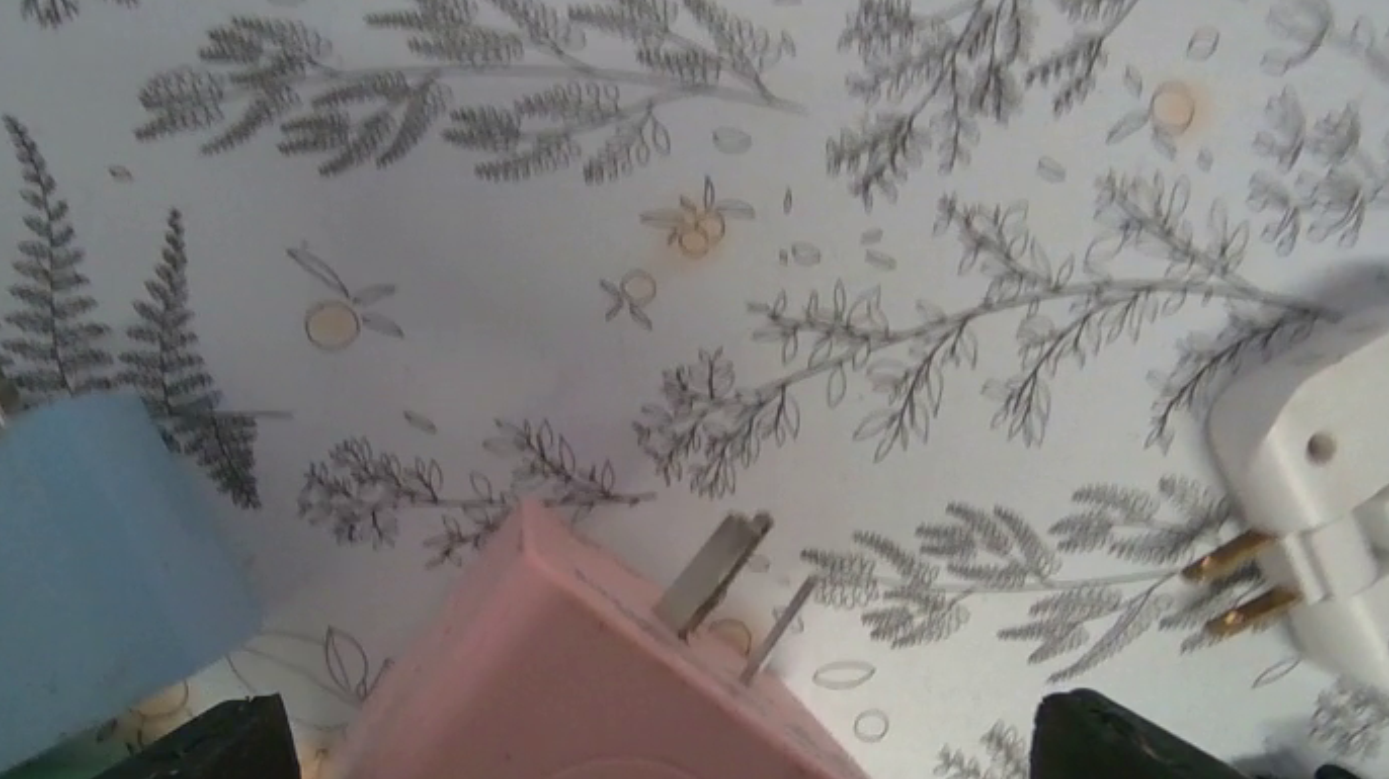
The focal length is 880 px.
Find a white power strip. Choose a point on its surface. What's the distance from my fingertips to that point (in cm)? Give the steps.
Where the fingertips would meet: at (658, 741), depth ≈ 9.5 cm
White power strip: at (1349, 427), depth ≈ 15.5 cm
Forward = object depth - fingertip depth = 15.5 - 9.5 = 6.0 cm
Right of the fingertips ≈ 12.4 cm
Down from the fingertips ≈ -3.4 cm
Distance = √(forward² + right² + down²) = √(6.0² + 12.4² + (-3.4)²) = 14.2 cm
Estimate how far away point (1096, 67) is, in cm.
16.2
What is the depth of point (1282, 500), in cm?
15.6
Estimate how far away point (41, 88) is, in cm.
13.8
